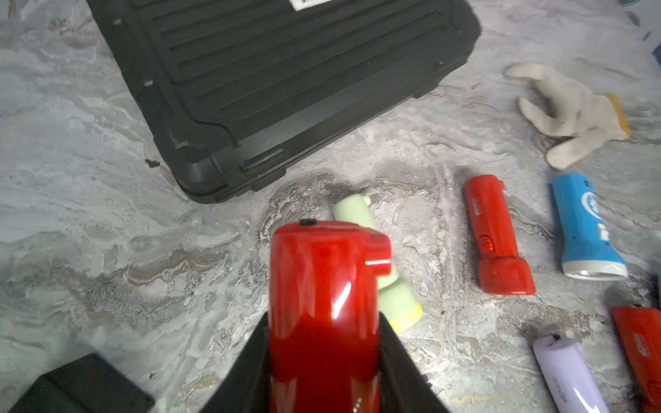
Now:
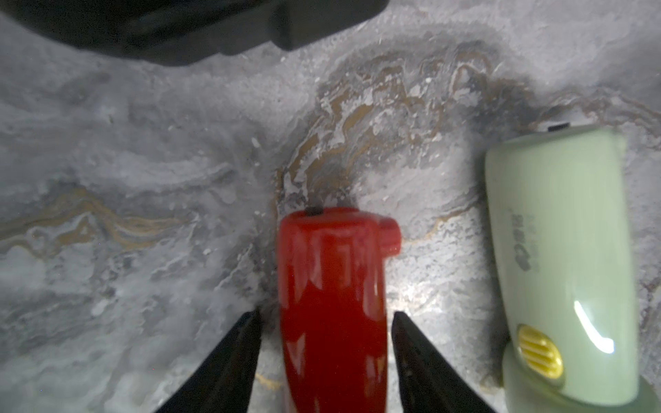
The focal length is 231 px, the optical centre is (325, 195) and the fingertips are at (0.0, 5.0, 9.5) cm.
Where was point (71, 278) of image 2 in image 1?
[177, 289]
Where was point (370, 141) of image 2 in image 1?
[291, 214]
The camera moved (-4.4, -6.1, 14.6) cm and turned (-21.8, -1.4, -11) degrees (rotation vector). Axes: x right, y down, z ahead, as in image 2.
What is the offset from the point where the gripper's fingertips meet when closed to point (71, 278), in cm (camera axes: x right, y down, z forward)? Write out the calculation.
In image 1: (177, 289)
Lens distortion: small
With the camera's turn undone = (177, 289) rotated by (21.8, 1.4, 11) degrees = (186, 169)
Parallax in x = 186 − 71 = 115 px
Pixels from centre = 186 − 325 = -139 px
Depth = (focal length × move right − pixels from centre × move ahead) ÷ parallax = (231 × (-4.4) − (-139) × 14.6) ÷ 115 = (-1016.4 − (-2029.4)) ÷ 115 = 1013 ÷ 115 = 8.8 cm
Right of the camera ≈ -9.7 cm
Down from the camera ≈ 3.0 cm
Offset = (right, down, depth) − fingertips = (-9.7, 3.0, 8.8) − (0.0, 5.0, 9.5) = (-9.7, -2.0, -0.7) cm
Would the fingertips close on that exact spot? no
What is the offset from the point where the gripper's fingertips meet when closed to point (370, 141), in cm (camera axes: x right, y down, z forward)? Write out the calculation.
In image 1: (291, 214)
Lens distortion: small
With the camera's turn undone = (291, 214) rotated by (21.8, 1.4, 11) degrees = (301, 118)
Parallax in x = 301 − 370 = -69 px
Pixels from centre = 301 − 325 = -24 px
Depth = (focal length × move right − pixels from centre × move ahead) ÷ parallax = (231 × (-4.4) − (-24) × 14.6) ÷ (-69) = (-1016.4 − (-350.4)) ÷ (-69) = -666 ÷ (-69) = 9.7 cm
Right of the camera ≈ 1.9 cm
Down from the camera ≈ -2.1 cm
Offset = (right, down, depth) − fingertips = (1.9, -2.1, 9.7) − (0.0, 5.0, 9.5) = (1.9, -7.1, 0.2) cm
Would the fingertips close on that exact spot? no
